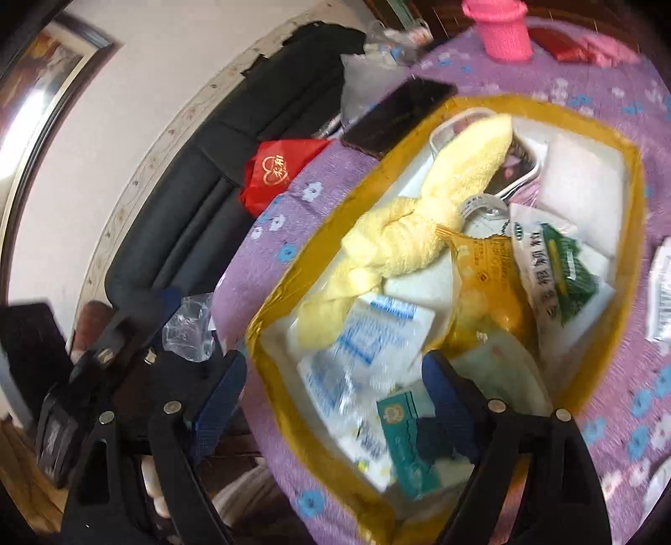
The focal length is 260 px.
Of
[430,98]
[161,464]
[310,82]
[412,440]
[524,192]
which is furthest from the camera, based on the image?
[310,82]

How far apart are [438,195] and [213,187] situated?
99.4 cm

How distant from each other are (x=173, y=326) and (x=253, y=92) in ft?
3.450

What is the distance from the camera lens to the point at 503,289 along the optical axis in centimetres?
10.8

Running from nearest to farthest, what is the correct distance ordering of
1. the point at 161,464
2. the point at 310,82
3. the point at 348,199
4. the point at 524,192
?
the point at 161,464, the point at 524,192, the point at 348,199, the point at 310,82

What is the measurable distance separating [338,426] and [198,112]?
4.322 ft

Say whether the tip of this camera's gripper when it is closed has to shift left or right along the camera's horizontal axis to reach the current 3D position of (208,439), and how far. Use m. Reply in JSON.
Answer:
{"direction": "left", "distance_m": 0.044}

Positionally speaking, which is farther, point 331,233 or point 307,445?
point 331,233

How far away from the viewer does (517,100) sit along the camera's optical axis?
0.129 meters

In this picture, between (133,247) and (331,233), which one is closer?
(331,233)

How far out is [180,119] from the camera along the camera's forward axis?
0.856 meters

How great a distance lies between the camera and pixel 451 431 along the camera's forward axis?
0.073 meters

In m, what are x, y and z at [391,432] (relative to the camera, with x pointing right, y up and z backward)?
(0.026, -0.069, -0.102)

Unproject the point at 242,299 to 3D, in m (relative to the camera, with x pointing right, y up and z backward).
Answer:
(-0.099, -0.018, -0.264)

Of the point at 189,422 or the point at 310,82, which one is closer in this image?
the point at 189,422

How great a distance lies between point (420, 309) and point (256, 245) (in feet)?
0.703

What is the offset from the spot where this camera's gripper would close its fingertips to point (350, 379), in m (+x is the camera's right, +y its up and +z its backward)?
(0.007, -0.017, -0.005)

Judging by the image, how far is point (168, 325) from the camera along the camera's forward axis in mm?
932

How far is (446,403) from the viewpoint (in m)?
0.080

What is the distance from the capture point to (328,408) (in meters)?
0.137

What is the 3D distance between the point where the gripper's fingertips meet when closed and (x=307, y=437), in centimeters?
6.0

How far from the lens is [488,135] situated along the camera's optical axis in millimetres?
122

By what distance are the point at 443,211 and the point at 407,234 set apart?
0.090 feet

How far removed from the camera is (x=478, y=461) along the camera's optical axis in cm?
5.2

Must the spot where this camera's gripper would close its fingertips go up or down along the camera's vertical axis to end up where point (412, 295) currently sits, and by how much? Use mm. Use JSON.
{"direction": "up", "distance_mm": 27}

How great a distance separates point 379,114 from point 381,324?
25.5 centimetres

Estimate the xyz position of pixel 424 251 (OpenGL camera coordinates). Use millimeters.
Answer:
(53, 18, -147)
